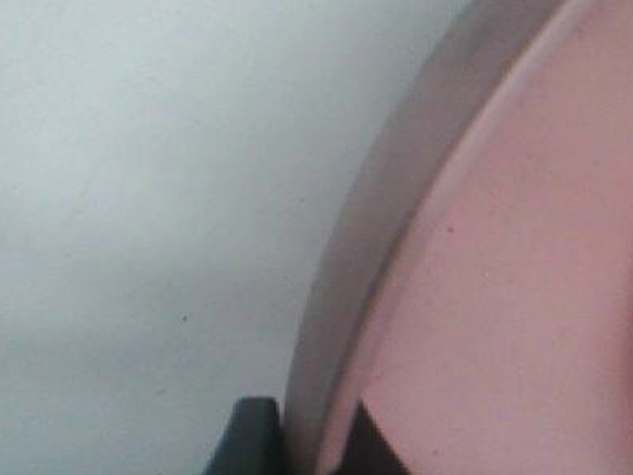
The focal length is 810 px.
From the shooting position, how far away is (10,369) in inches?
7.79

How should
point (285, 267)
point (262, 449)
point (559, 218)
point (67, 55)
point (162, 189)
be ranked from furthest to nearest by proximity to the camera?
point (285, 267) > point (162, 189) > point (67, 55) > point (559, 218) > point (262, 449)

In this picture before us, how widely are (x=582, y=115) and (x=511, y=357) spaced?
0.123 feet

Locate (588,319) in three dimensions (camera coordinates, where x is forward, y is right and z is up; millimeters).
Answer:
(130, 43, -13)

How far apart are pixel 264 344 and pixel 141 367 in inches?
1.46

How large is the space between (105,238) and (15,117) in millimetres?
37

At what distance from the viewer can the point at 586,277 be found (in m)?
0.126

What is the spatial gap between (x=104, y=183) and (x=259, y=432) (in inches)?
4.38

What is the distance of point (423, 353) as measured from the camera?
0.114m

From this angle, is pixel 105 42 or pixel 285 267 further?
pixel 285 267

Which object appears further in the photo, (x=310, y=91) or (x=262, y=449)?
(x=310, y=91)

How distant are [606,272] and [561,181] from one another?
0.070ft

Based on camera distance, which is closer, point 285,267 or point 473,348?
point 473,348

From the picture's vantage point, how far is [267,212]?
22.3 centimetres

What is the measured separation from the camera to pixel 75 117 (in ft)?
0.620

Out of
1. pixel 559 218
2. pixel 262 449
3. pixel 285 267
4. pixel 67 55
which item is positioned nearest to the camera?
pixel 262 449

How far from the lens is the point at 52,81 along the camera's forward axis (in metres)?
0.184

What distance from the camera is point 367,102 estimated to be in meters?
0.229

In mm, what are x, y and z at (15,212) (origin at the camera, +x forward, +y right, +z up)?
(188, -71, 6)

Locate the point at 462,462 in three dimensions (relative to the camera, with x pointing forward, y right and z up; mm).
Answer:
(125, 22, -35)

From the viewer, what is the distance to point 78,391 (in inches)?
8.22

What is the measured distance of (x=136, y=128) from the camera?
197 millimetres

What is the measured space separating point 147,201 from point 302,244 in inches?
1.94
